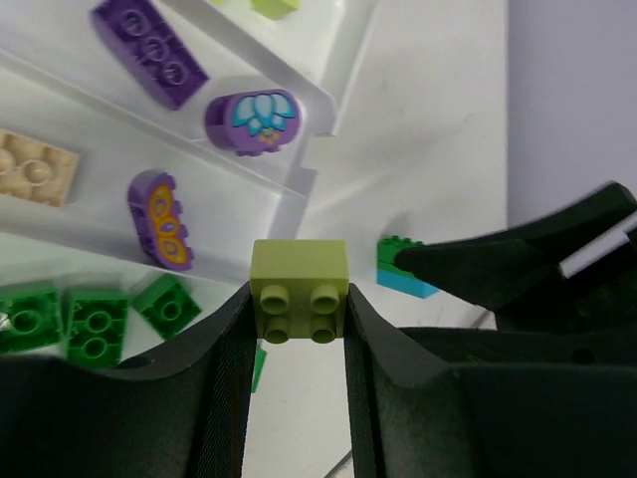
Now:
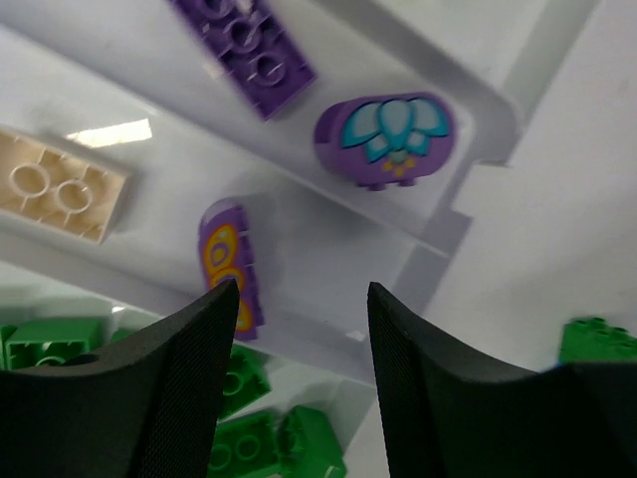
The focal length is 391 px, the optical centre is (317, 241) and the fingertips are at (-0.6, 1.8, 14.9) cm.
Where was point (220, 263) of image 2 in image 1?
[161, 213]
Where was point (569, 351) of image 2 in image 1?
[382, 259]
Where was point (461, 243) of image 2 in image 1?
[312, 188]
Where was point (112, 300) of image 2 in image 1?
[74, 251]
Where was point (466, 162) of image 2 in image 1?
[305, 135]
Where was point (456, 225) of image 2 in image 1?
[307, 176]
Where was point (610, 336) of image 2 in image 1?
[402, 243]
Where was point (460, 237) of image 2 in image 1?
[311, 184]
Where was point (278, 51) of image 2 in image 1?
[178, 60]
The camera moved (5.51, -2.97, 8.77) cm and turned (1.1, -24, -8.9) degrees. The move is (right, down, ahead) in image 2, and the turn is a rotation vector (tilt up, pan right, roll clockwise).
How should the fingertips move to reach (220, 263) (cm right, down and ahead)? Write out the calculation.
Match in image 1: (161, 213)
Lens distortion: small
Without the rotation = (161, 213) rotated by (-1.1, 24, 8.9) degrees = (337, 212)
Disparity in x = 337 - 220 = 117 px
Pixels from centre = 337 - 317 = 20 px
Depth = (focal length * move right - pixels from centre * move ahead) / disparity = (391 * 5.51 - 20 * 8.77) / 117 = (2154.41 - 175.4) / 117 = 1979.01 / 117 = 16.9 cm
Right of the camera = (x - centre x) * depth / focal length = (220 - 317) * 16.9 / 391 = -4.2 cm
Down from the camera = (y - centre y) * depth / focal length = (263 - 241) * 16.9 / 391 = 1.0 cm
From the fingertips = (right, down, depth) - fingertips = (-4.2, 1.0, 16.9) - (-0.6, 1.8, 14.9) = (-3.6, -0.8, 2.0) cm
Is that point where the fingertips would close? no
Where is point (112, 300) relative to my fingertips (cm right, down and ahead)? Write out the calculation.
Match in image 1: (74, 251)
Lens distortion: small
Without the rotation = (74, 251) rotated by (-1.1, 24, 8.9) degrees = (263, 236)
Disparity in x = 263 - 112 = 151 px
Pixels from centre = 263 - 317 = -54 px
Depth = (focal length * move right - pixels from centre * move ahead) / disparity = (391 * 5.51 - (-54) * 8.77) / 151 = (2154.41 - (-473.58)) / 151 = 2627.99 / 151 = 17.4 cm
Right of the camera = (x - centre x) * depth / focal length = (112 - 317) * 17.4 / 391 = -9.1 cm
Down from the camera = (y - centre y) * depth / focal length = (300 - 241) * 17.4 / 391 = 2.6 cm
From the fingertips = (right, down, depth) - fingertips = (-9.1, 2.6, 17.4) - (-0.6, 1.8, 14.9) = (-8.5, 0.8, 2.5) cm
Is that point where the fingertips would close? no
